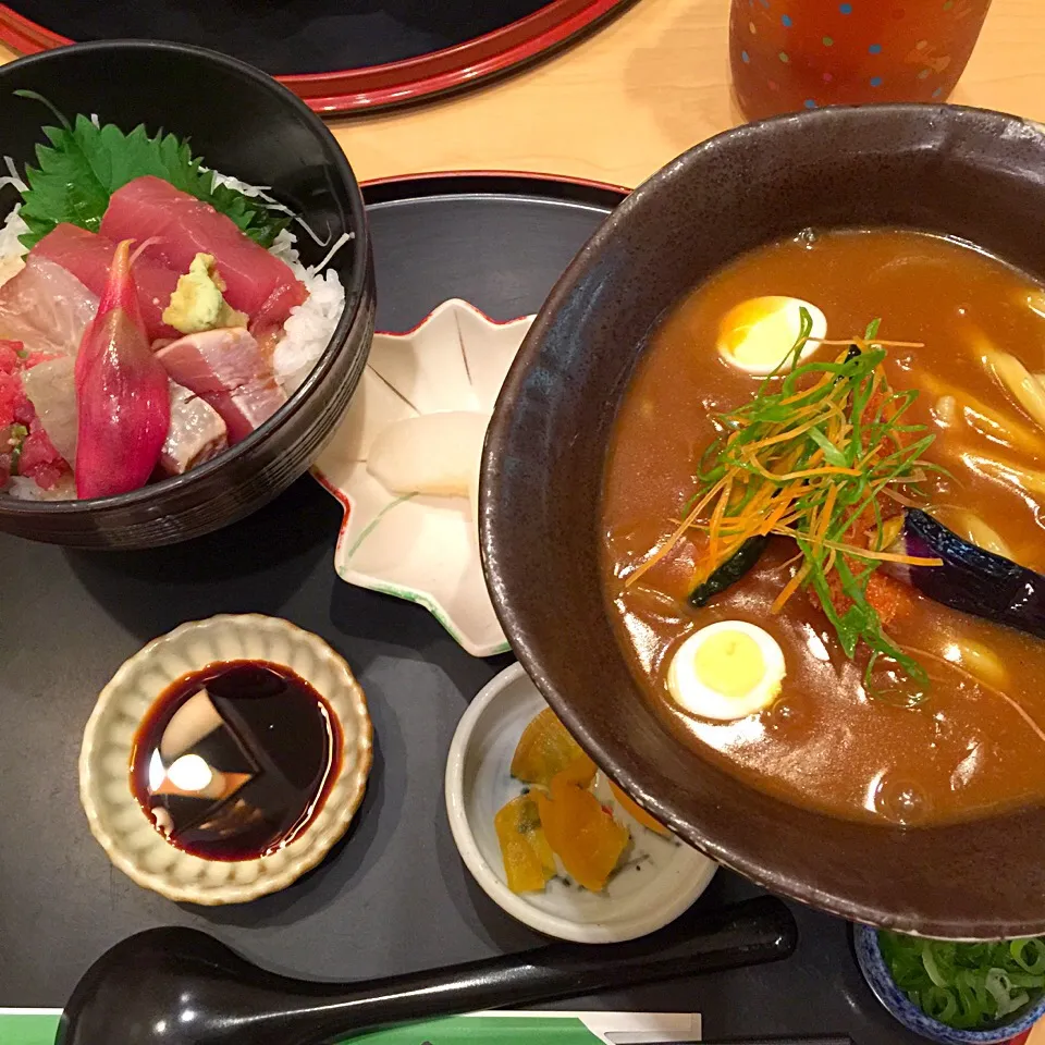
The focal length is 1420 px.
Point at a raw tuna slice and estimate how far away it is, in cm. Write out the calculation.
Location: (204, 236)
Opposite edges: (114, 193), (299, 304)
Span in pixels = √((299 − 114)² + (304 − 193)²) = 216 px
True span ≈ 6.6 cm
Depth = focal length × true span / span in pixels = 1420 × 6.6 / 216 = 43.4 cm
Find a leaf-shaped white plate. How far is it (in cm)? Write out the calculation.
Location: (414, 521)
Opposite edges: (414, 600), (443, 303)
Span in pixels = √((443 − 414)² + (600 − 303)²) = 298 px
True span ≈ 9.2 cm
Depth = focal length × true span / span in pixels = 1420 × 9.2 / 298 = 43.8 cm
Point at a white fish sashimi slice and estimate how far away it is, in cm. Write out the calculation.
Location: (226, 377)
Opposite edges: (180, 337), (272, 414)
Span in pixels = √((272 − 180)² + (414 − 337)²) = 120 px
True span ≈ 3.5 cm
Depth = focal length × true span / span in pixels = 1420 × 3.5 / 120 = 41.4 cm
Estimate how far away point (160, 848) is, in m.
0.399
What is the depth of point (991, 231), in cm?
37.3
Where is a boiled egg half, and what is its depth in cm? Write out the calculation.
Location: (726, 671)
Opposite edges: (667, 687), (783, 656)
Span in pixels = √((783 − 667)² + (687 − 656)²) = 120 px
True span ≈ 2.9 cm
Depth = focal length × true span / span in pixels = 1420 × 2.9 / 120 = 34.3 cm
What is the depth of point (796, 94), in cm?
46.1
